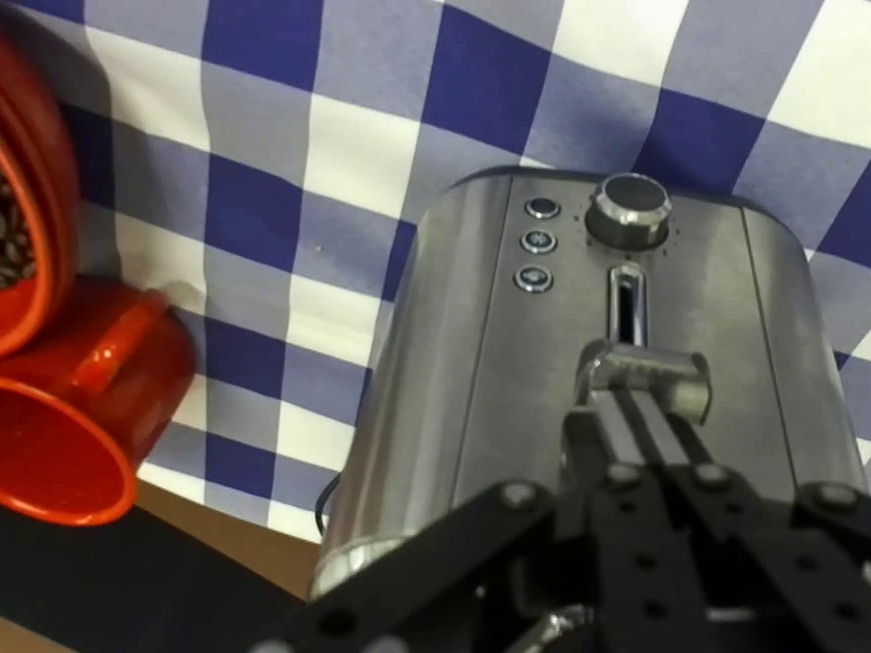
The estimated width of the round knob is 2.4 cm.
